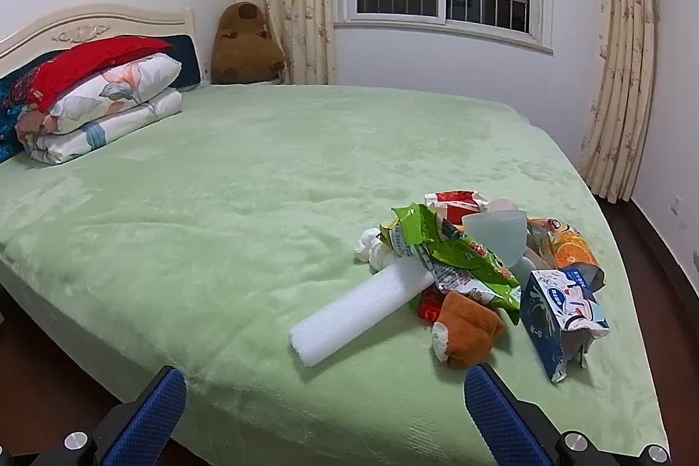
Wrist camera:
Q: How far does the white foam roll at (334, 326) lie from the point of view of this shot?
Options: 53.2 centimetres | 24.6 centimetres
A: 24.6 centimetres
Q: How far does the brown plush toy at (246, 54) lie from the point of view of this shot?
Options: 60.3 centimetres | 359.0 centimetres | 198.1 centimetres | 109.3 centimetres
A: 198.1 centimetres
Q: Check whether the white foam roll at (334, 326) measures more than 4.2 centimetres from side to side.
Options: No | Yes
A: No
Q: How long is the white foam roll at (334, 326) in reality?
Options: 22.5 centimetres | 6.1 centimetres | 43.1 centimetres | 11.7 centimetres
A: 11.7 centimetres
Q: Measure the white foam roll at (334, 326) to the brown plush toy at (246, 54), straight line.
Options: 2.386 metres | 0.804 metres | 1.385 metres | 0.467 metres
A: 2.386 metres
